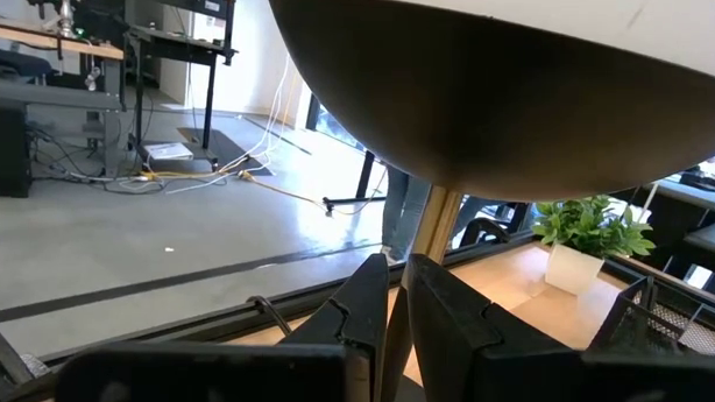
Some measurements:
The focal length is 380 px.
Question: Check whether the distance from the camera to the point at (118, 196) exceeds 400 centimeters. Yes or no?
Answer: No.

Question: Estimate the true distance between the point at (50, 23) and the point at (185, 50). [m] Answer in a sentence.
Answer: The Euclidean distance from the point at (50, 23) to the point at (185, 50) measures 0.801 meters.

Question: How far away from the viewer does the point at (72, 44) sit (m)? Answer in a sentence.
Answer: The estimated depth of the point at (72, 44) from the camera is 2.213 meters.

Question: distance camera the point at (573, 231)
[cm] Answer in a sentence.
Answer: The range from the camera to the point at (573, 231) is 54.2 centimeters.

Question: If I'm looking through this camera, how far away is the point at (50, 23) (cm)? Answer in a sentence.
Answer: Seen from the camera, the point at (50, 23) lies at a depth of 228.0 centimeters.

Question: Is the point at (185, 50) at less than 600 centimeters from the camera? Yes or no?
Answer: Yes.

